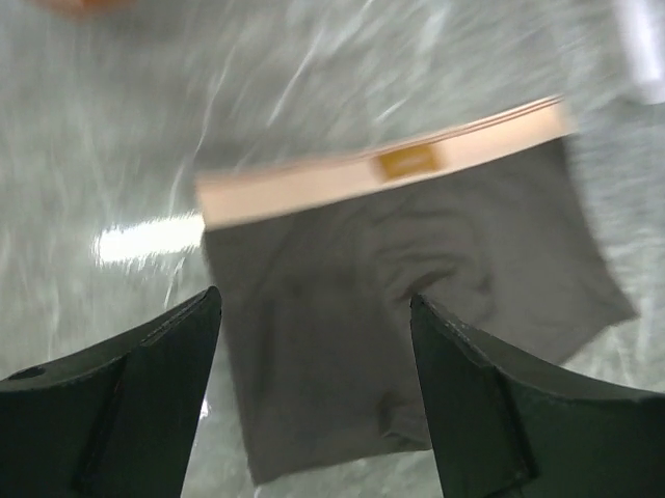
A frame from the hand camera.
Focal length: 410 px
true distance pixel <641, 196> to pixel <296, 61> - 34 centimetres
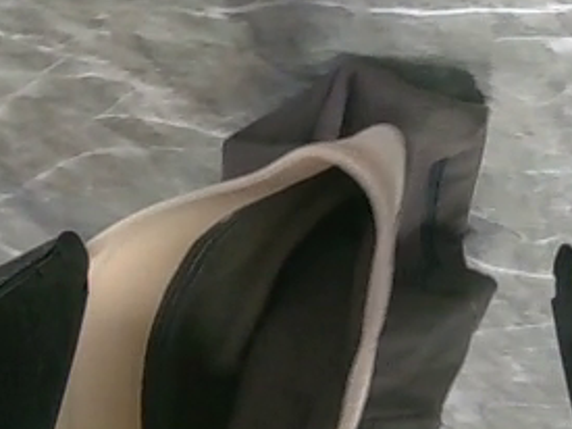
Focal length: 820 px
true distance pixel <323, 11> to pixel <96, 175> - 13 centimetres
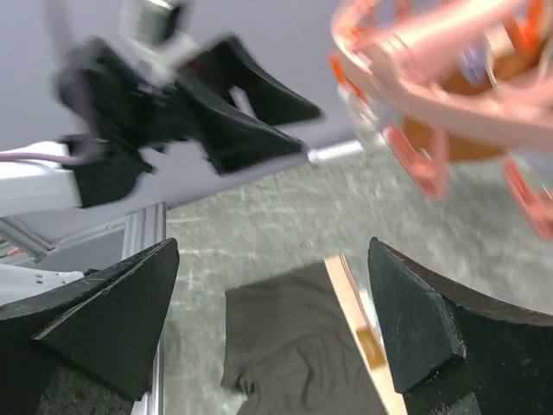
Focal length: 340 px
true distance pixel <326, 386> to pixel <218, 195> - 44 centimetres
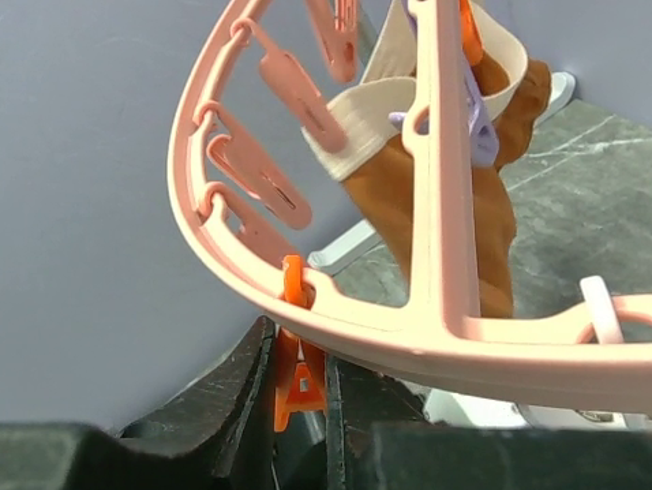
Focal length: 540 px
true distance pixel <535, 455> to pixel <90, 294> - 60 centimetres
